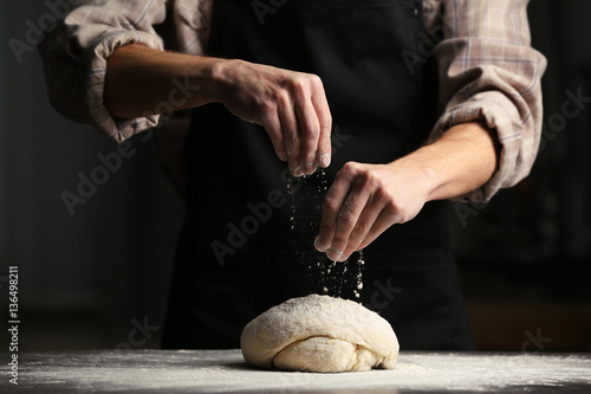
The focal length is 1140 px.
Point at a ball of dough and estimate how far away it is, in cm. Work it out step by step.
Position in the image: (319, 337)
Edge pixels: (241, 336), (397, 340)
Span in the image = √((397 - 241)² + (340 - 336)²) = 156 px
Real span ≈ 20.0 cm
Distance = focal length · real span / span in the image = 1140 · 20.0 / 156 = 146.2 cm
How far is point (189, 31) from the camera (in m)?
1.808
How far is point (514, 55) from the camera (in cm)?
176.8
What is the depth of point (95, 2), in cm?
175.4
